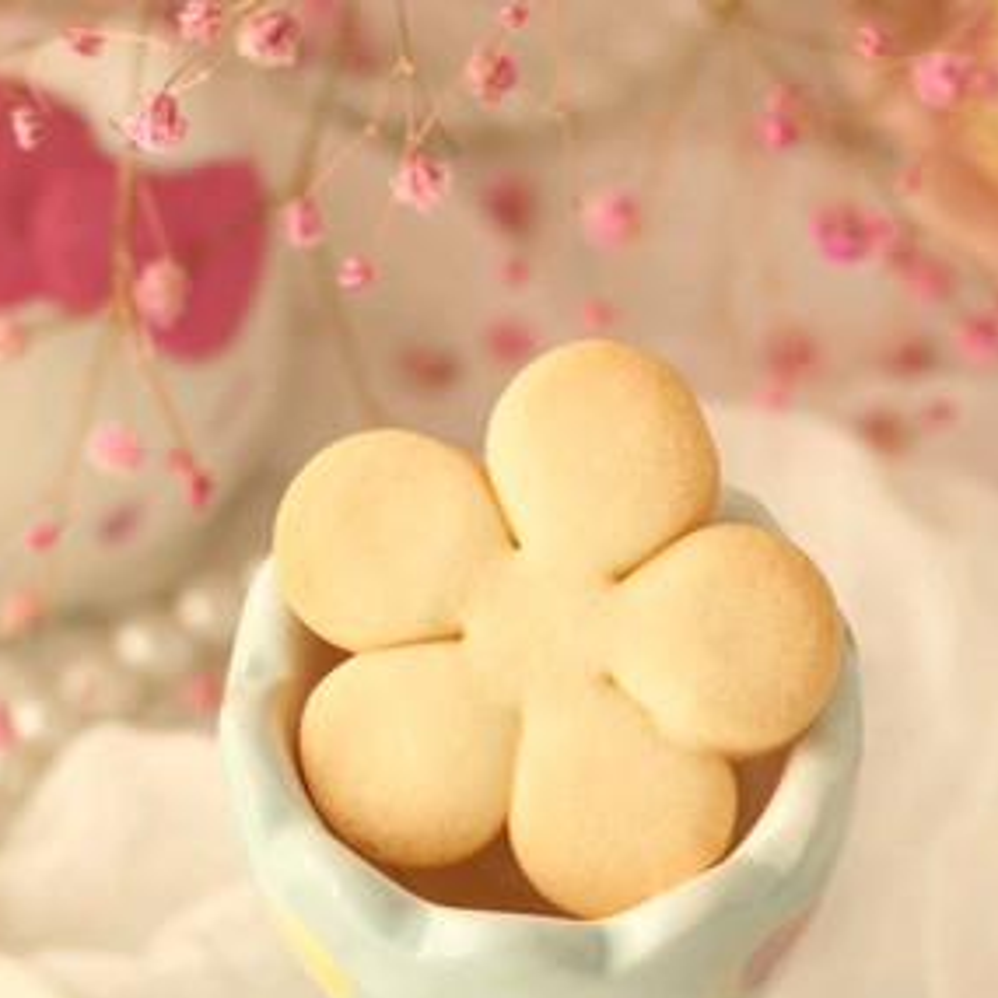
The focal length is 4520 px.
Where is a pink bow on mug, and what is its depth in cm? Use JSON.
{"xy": [71, 215], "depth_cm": 42.4}
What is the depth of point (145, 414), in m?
0.44
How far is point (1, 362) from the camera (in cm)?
42.8
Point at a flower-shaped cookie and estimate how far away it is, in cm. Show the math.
Location: (548, 635)
Endpoints: (288, 502), (779, 747)
Size in pixels = √((779 - 288)² + (747 - 502)²) = 549 px
True size ≈ 4.5 cm
Depth = focal length · true size / size in pixels = 4520 · 4.5 / 549 = 37.0 cm
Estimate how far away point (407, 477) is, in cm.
37.2
